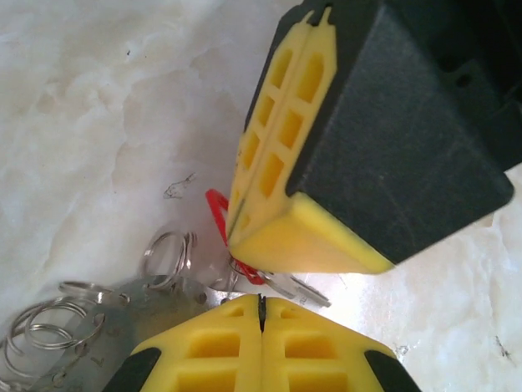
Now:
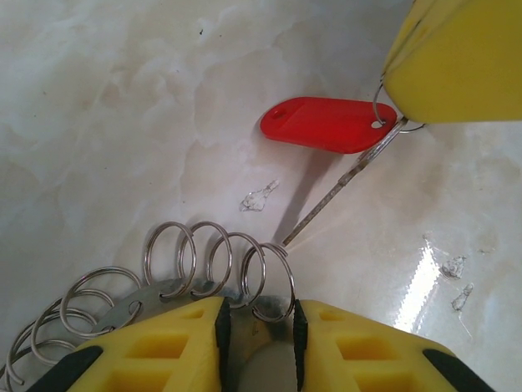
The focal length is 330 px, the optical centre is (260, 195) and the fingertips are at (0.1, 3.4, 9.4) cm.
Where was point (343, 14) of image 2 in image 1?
[249, 44]
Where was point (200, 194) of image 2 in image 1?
[129, 185]
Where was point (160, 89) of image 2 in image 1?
[92, 98]
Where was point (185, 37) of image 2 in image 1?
[114, 56]
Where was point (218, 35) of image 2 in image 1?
[143, 56]
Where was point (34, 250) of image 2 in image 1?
out of view
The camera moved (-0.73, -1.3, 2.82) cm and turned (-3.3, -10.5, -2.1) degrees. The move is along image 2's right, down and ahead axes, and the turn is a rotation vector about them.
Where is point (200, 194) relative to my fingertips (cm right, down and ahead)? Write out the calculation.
Same point in image 1: (129, 185)
Lens distortion: small
Without the rotation = (129, 185) rotated by (3.3, 10.5, 2.1) degrees = (195, 163)
Disparity in y = 163 - 194 = -31 px
Pixels from centre = 163 - 195 = -32 px
Depth = (focal length * move down - pixels from centre * move ahead) / disparity = (330 * (-1.3) - (-32) * 2.82) / (-31) = (-429 - (-90.24)) / (-31) = -338.76 / (-31) = 10.9 cm
Right of the camera = (x - centre x) * depth / focal length = (200 - 260) * 10.9 / 330 = -2.0 cm
Down from the camera = (y - centre y) * depth / focal length = (194 - 195) * 10.9 / 330 = 0.0 cm
From the fingertips = (right, down, depth) - fingertips = (-2.0, 0.0, 10.9) - (0.1, 3.4, 9.4) = (-2.1, -3.4, 1.5) cm
Between the fingers? no
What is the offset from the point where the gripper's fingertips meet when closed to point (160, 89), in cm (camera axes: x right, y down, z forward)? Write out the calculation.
Same point in image 1: (92, 98)
Lens distortion: small
Without the rotation = (92, 98) rotated by (3.3, 10.5, 2.1) degrees = (164, 80)
Disparity in y = 80 - 89 = -9 px, too small to triangulate
Depth: about 12.4 cm
Right of the camera = (x - centre x) * depth / focal length = (160 - 260) * 12.4 / 330 = -3.8 cm
Down from the camera = (y - centre y) * depth / focal length = (89 - 195) * 12.4 / 330 = -4.0 cm
From the fingertips = (right, down, depth) - fingertips = (-3.8, -4.0, 12.4) - (0.1, 3.4, 9.4) = (-3.9, -7.4, 3.0) cm
Between the fingers? no
